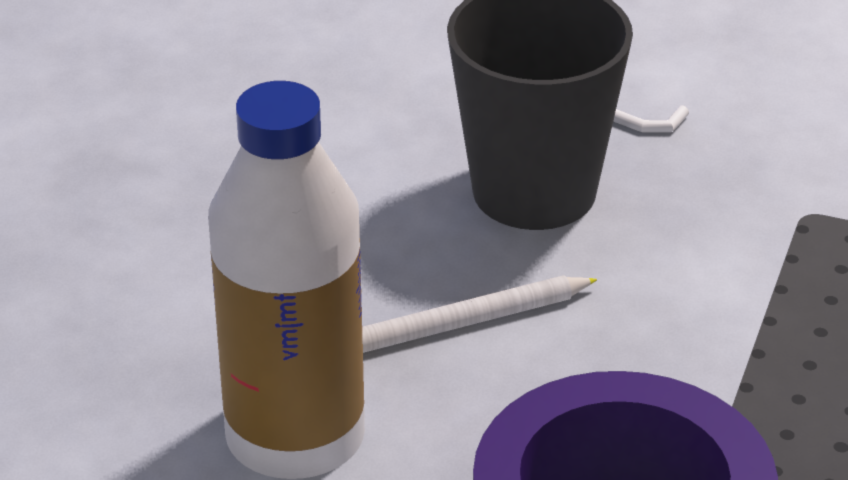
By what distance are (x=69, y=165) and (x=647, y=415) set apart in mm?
326

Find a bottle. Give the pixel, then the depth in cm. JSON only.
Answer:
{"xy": [287, 291], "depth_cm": 85.4}

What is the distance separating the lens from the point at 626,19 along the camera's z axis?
100.6cm

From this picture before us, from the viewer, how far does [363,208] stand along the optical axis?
3.431ft

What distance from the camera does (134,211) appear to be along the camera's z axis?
3.428ft

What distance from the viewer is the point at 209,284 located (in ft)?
3.300

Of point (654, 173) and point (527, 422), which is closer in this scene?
point (527, 422)

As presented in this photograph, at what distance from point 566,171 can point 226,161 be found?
0.164 metres

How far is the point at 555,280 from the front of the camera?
3.250 feet

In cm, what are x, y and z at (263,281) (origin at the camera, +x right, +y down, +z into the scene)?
(-5.8, 1.5, 85.2)

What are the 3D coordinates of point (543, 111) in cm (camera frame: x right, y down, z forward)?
(5.0, -5.4, 98.1)

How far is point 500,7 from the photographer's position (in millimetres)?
1030

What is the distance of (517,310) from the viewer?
3.233 feet

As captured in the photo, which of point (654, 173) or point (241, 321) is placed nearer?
point (241, 321)

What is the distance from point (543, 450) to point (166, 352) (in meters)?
0.181

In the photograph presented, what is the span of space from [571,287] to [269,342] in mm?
171

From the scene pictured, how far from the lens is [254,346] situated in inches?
34.43

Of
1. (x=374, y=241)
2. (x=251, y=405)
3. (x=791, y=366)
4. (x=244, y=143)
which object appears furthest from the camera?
(x=374, y=241)
